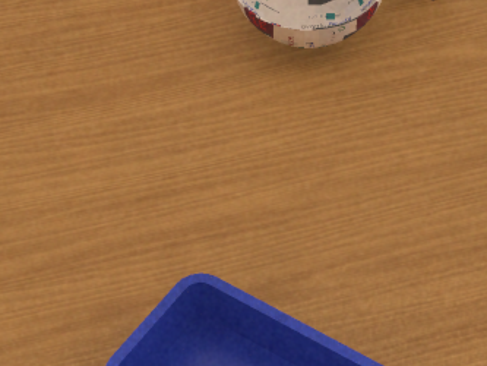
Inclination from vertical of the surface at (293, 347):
0°
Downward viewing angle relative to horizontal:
48°
